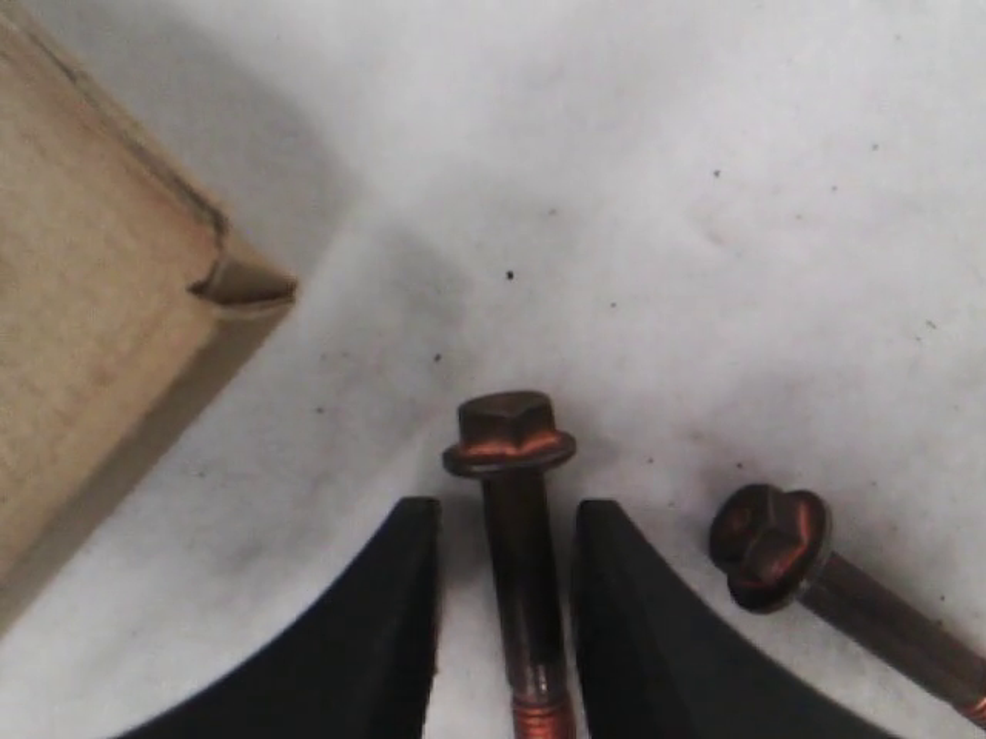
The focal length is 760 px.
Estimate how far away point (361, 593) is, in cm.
8.5
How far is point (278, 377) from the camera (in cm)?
12.7
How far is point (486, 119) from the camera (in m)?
0.126
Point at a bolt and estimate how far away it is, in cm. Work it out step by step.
Position in the image: (512, 442)
Endpoints: (509, 393), (509, 682)
Size in the image = 682 - 393 = 289 px
Real size ≈ 4.6 cm
Distance from the camera = focal length * real size / size in the image = 760 * 4.6 / 289 = 12.1 cm
